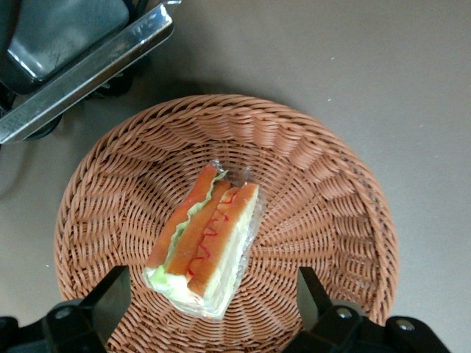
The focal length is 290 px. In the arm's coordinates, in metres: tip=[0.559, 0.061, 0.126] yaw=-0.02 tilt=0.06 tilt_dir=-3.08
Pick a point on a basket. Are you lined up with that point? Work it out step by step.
Basket: at (324, 220)
Where the gripper would land: (217, 267)
Error right in the image ≈ 0.087 m
Error up in the image ≈ -0.004 m
Image right, in the arm's axes = (cos(yaw), sin(yaw)) = (cos(-0.02), sin(-0.02)) = (1.000, -0.020)
Image up, in the arm's axes = (-sin(yaw), cos(yaw)) = (0.020, 1.000)
Move = error right · image right + error up · image up = 0.087 · (1.000, -0.020) + (-0.004) · (0.020, 1.000) = (0.087, -0.006) m
Goal = tip + move = (0.559, 0.061) + (0.087, -0.006) = (0.646, 0.055) m
Distance to move = √(0.087² + (-0.006)²) = 0.087 m
Lined up (within 0.02 m)? 0.087 ≥ 0.02, so no
